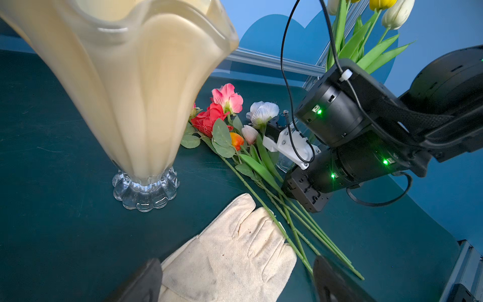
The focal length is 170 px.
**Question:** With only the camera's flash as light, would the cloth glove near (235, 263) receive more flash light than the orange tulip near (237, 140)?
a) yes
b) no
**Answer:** a

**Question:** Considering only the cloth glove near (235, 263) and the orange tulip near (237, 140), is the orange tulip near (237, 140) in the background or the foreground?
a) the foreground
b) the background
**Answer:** b

